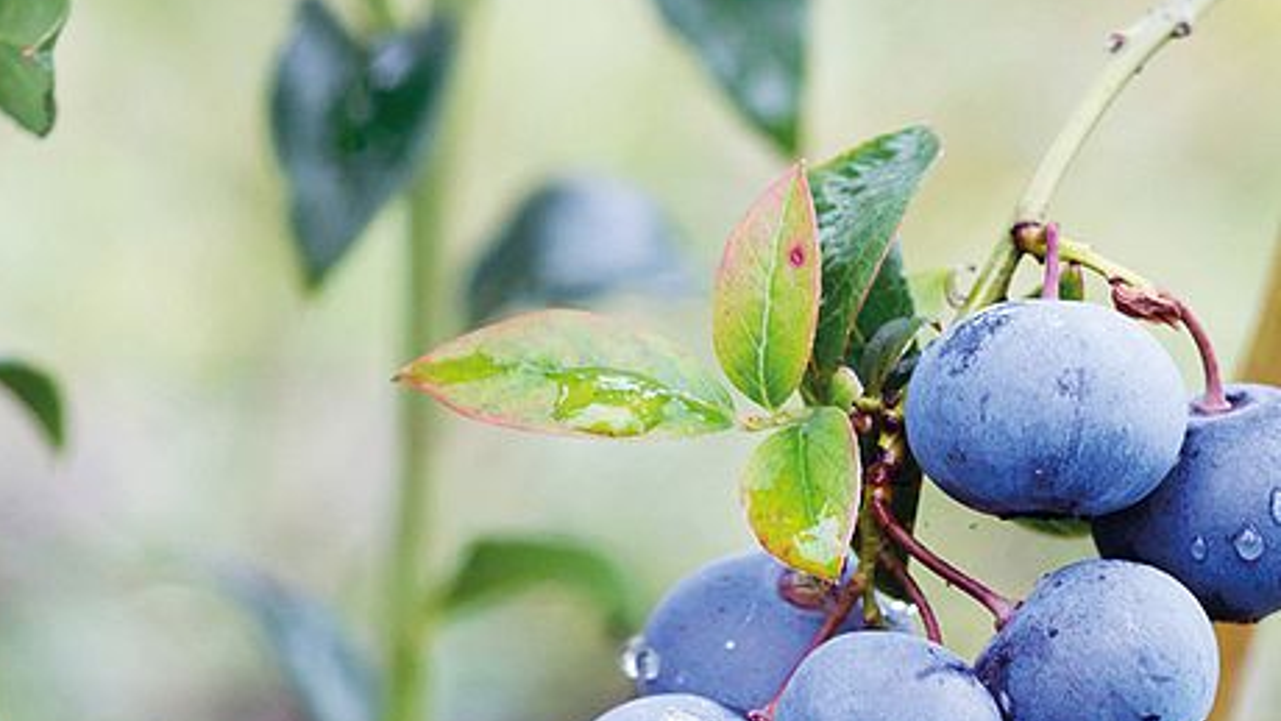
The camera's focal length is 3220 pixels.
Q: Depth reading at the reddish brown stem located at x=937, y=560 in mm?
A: 182 millimeters.
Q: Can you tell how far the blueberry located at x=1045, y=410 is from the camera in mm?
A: 174 millimeters.
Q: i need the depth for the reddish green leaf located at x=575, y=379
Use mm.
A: 184 millimeters.
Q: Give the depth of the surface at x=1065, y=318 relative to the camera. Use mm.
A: 176 millimeters.
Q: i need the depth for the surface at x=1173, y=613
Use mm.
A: 178 millimeters.
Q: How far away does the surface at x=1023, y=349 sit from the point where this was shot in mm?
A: 175 millimeters.
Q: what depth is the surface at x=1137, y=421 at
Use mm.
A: 176 millimeters.
